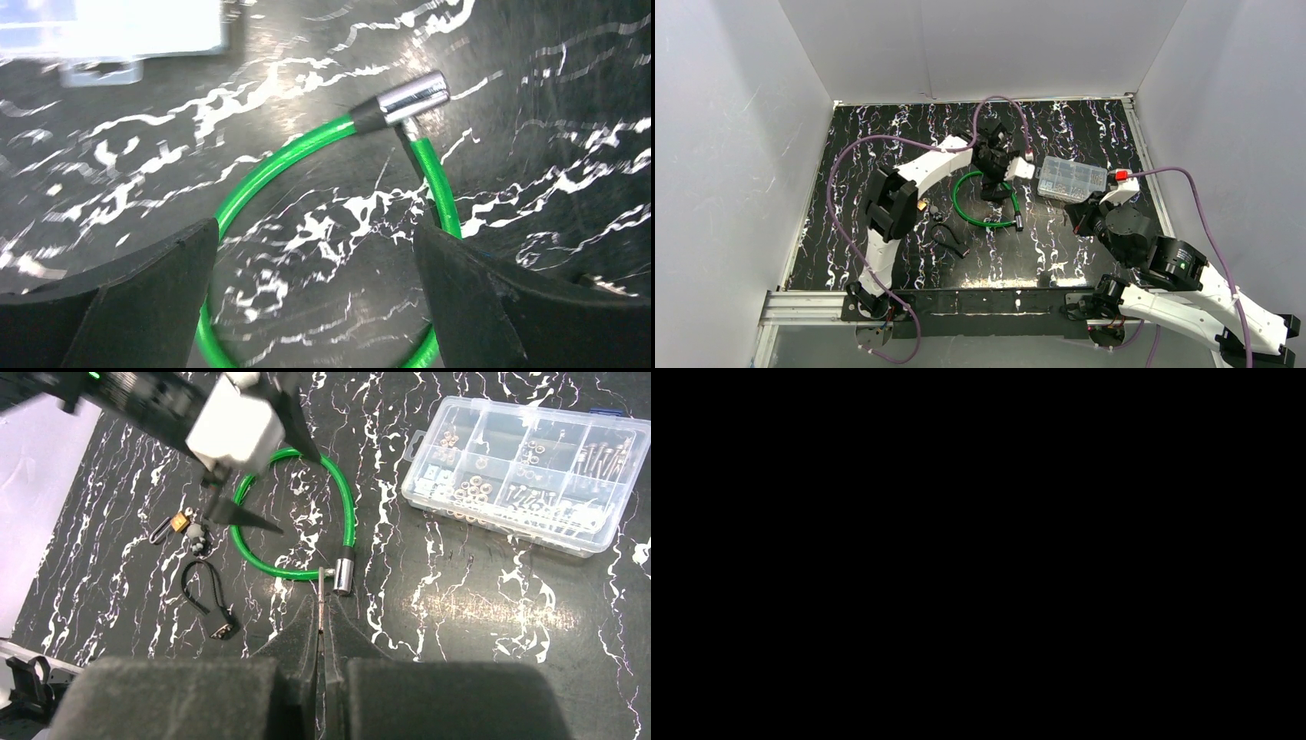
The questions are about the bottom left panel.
Prompt: So how far away from us is the point at [529, 648] in this picture?
Response: 32.3cm

Prompt: Which sits further from the lens, the point at [255, 588] or the lock cylinder at pixel [344, 576]?
Response: The point at [255, 588]

Prompt: How far is the lock cylinder at pixel [344, 576] from the point at [84, 662]?
Response: 47.0cm

Prompt: Looking at this photo, what's the depth of the point at [89, 572]?
Response: 60.8cm

Prompt: camera distance: the point at [85, 454] less than the point at [51, 651]?
Response: No

Prompt: How far does the camera sit from the point at [113, 505]?
Response: 64.3cm

Prompt: how far is the point at [51, 651] from the point at [529, 648] in real life
Response: 74.0cm

